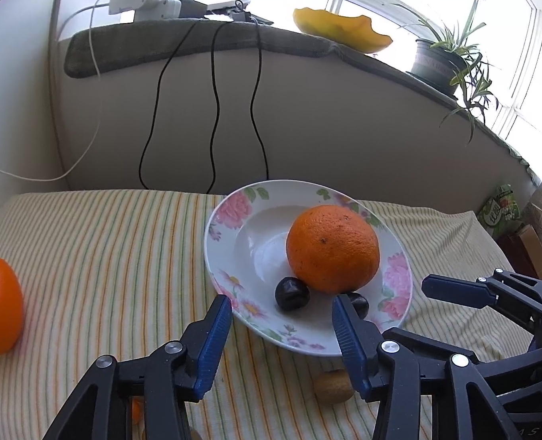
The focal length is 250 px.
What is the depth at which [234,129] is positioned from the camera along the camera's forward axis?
1.191ft

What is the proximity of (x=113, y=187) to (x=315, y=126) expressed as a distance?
0.375m

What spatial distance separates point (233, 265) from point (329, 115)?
32.0cm

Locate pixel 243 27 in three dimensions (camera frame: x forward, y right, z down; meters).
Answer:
(0.268, -0.042, -0.273)

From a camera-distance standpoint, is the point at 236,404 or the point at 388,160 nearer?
the point at 236,404

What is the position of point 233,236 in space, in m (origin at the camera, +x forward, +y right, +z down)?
(0.197, -0.030, 0.013)

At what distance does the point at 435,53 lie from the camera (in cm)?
35.5

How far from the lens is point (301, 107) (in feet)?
1.200

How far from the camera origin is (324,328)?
0.157m

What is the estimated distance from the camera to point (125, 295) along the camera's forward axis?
0.517ft

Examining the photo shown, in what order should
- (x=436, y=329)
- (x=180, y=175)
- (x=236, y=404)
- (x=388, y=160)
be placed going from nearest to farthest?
(x=236, y=404), (x=436, y=329), (x=180, y=175), (x=388, y=160)

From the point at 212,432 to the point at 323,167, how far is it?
0.439 m

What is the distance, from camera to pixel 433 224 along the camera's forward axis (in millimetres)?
313

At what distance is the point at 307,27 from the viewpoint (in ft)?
1.097

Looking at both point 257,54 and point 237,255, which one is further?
point 257,54

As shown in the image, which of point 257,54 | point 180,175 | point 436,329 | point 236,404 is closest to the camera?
point 236,404

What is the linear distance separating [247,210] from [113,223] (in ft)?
0.440

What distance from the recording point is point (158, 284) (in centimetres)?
17.2

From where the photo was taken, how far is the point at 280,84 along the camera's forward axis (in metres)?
0.333

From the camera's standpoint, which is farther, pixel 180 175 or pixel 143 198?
pixel 180 175

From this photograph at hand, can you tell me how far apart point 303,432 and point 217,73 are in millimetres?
401

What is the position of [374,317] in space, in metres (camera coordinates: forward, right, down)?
(0.162, 0.078, 0.072)

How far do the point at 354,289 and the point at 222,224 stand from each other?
0.368 ft
